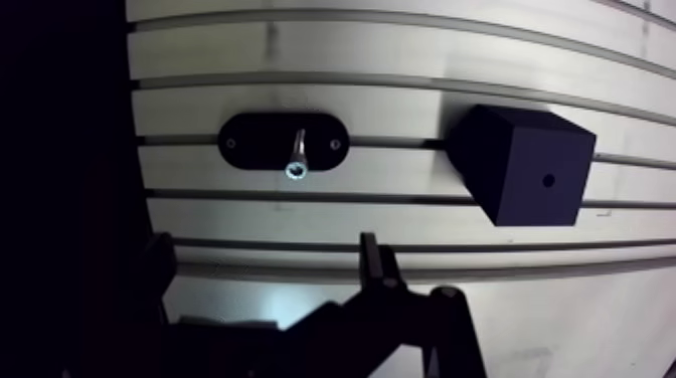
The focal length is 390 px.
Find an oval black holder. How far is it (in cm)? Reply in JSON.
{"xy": [259, 136], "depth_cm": 29.2}
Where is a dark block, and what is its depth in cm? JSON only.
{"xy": [519, 151], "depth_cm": 23.6}
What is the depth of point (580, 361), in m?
0.415
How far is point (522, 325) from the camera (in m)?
0.380
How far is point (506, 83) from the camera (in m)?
0.284
